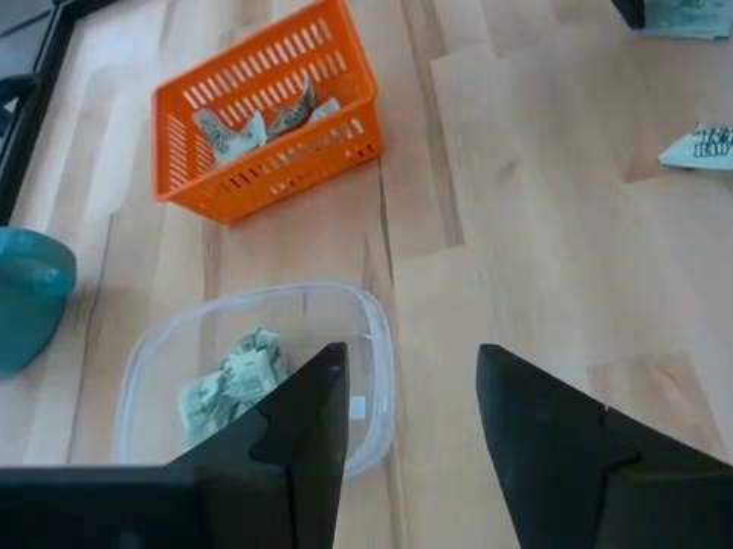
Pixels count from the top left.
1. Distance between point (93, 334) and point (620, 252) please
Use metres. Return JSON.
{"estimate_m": 0.344}
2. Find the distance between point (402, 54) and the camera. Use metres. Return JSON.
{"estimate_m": 0.367}
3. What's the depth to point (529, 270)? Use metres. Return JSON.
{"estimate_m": 0.259}
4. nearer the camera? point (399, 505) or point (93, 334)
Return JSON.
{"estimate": "point (399, 505)"}
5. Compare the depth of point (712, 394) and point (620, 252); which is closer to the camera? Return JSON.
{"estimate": "point (712, 394)"}
